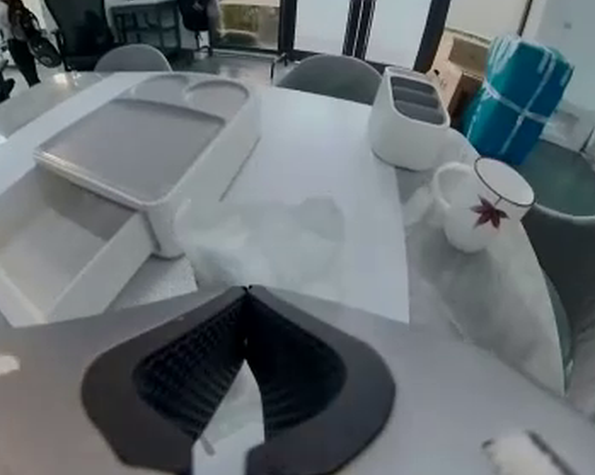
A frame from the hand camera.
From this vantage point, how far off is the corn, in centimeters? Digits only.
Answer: Not in frame
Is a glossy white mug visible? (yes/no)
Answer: Yes
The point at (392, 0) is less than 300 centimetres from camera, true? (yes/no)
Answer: Yes
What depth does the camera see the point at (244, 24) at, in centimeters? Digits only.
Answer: 212.1
